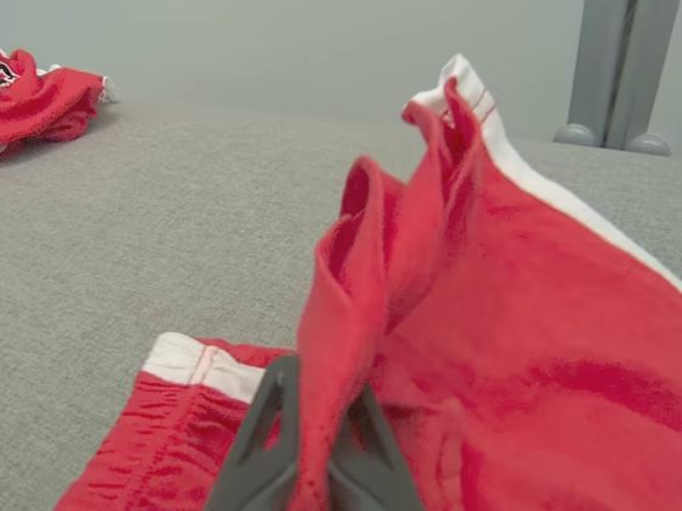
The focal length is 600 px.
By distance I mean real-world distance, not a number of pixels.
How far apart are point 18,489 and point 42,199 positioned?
0.730ft

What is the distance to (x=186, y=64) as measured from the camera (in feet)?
2.695

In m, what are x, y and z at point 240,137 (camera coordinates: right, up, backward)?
(-0.069, 0.081, -0.424)

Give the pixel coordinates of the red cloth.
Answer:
(525, 426)

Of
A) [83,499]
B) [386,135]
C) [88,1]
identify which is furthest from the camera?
[88,1]

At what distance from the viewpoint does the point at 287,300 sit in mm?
266

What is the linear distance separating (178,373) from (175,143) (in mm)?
297

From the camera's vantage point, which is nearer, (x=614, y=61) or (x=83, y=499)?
(x=83, y=499)

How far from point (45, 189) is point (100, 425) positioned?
21.9cm

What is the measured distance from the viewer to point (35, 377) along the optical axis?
248 mm

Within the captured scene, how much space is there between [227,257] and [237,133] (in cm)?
15.7

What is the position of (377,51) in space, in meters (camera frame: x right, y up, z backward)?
(0.039, 0.221, -0.694)

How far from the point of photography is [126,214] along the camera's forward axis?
0.346m

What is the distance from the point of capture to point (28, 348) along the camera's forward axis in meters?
0.263

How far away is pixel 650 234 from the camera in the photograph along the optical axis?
0.280m

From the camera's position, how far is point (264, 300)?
0.268 m

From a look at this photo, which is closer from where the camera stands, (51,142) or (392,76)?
(51,142)

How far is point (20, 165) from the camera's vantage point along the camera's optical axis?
42.8 cm
